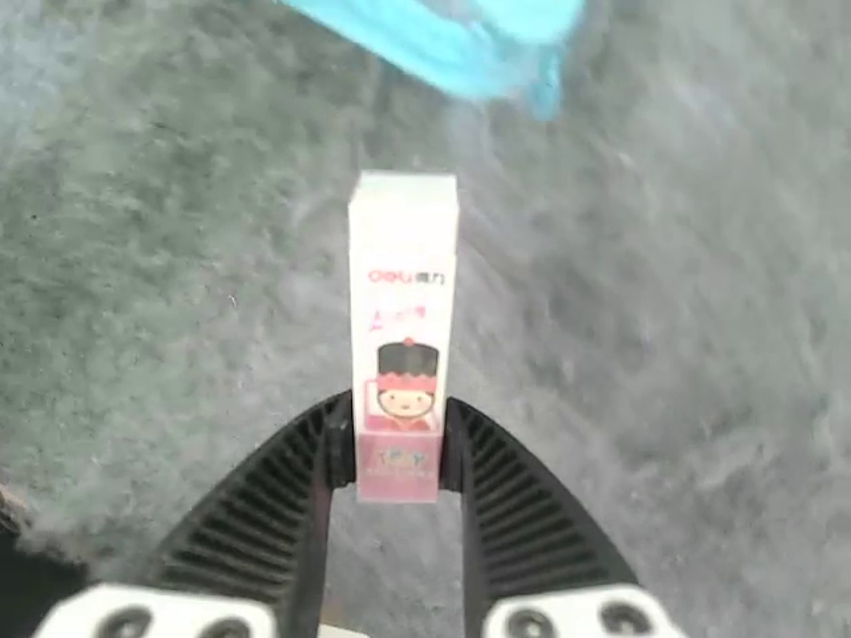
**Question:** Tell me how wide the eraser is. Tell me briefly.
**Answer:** Maybe 1.8 cm.

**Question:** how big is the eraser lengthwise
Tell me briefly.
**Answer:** Best guess, 6.8 cm.

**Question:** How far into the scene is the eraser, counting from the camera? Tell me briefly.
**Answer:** Maybe 10.5 cm.

